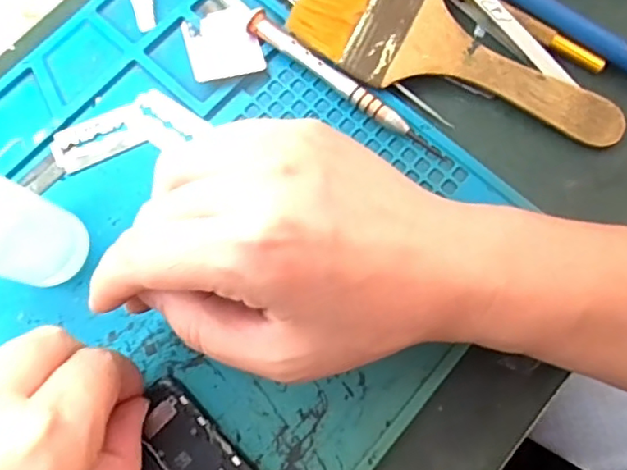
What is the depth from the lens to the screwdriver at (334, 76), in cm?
27.9
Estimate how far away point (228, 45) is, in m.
0.287
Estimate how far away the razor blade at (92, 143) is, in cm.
27.8
